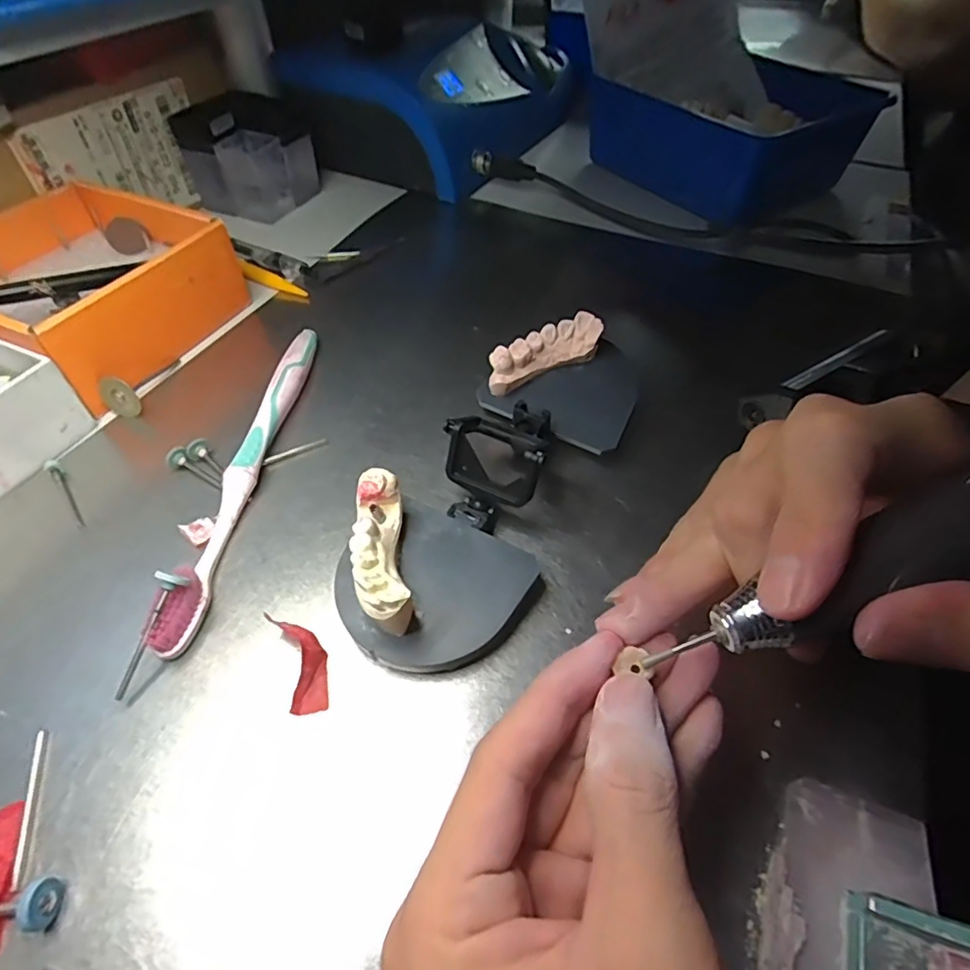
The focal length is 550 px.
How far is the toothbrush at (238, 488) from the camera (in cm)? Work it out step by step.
Opposite edges: (302, 331), (161, 660)
Actual size parallel to the image plane ~ 15.9 cm
Size in pixels = sqrt((302 - 161)**2 + (660 - 331)**2) = 358 px
Depth = focal length * actual size / size in pixels = 550 * 15.9 / 358 = 24.4 cm
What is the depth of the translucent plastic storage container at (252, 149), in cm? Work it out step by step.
Opposite edges: (225, 92), (277, 221)
Actual size parallel to the image plane ~ 10.3 cm
Size in pixels = sqrt((277 - 225)**2 + (221 - 92)**2) = 139 px
Depth = focal length * actual size / size in pixels = 550 * 10.3 / 139 = 40.8 cm
